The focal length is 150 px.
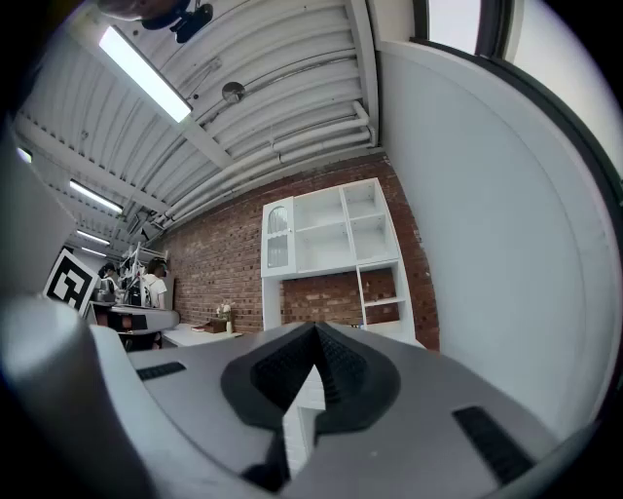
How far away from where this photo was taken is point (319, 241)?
1276mm

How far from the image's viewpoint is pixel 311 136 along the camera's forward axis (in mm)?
1206

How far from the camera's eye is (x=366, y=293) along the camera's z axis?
1103 mm

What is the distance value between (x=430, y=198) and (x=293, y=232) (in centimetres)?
103.0

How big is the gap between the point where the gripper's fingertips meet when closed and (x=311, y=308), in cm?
118.6

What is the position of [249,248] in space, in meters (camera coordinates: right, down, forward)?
(-0.740, -0.021, 1.581)

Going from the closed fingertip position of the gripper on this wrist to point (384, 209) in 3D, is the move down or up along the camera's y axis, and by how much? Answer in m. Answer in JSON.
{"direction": "up", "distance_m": 0.341}

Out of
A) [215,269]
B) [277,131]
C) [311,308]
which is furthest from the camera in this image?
[215,269]

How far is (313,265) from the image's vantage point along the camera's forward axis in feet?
4.037

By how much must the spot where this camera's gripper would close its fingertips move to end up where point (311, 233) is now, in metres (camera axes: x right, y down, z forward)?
(-0.024, -0.182, 1.037)

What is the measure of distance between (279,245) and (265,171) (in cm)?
111.9

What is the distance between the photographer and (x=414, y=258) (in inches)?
42.56

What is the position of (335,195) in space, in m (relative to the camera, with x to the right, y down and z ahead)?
(0.170, -0.456, 1.181)

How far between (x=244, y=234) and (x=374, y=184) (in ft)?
4.861

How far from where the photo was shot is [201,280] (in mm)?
1707

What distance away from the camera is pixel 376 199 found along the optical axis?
111.1cm

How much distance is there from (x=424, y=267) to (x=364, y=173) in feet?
3.603

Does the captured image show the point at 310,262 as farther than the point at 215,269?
No

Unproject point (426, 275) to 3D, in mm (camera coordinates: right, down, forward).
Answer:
(906, 206, 1015)

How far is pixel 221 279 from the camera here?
5.234 ft

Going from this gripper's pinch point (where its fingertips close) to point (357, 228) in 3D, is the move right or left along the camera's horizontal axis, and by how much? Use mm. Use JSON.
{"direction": "right", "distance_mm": 339}

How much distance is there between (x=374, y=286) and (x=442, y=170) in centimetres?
92.9

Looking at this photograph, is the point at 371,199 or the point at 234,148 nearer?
the point at 371,199

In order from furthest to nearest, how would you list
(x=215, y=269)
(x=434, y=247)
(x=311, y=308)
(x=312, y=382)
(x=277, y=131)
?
1. (x=215, y=269)
2. (x=277, y=131)
3. (x=311, y=308)
4. (x=434, y=247)
5. (x=312, y=382)

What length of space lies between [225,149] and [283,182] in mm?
934

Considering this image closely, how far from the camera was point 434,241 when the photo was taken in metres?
0.905

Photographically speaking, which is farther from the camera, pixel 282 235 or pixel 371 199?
pixel 371 199
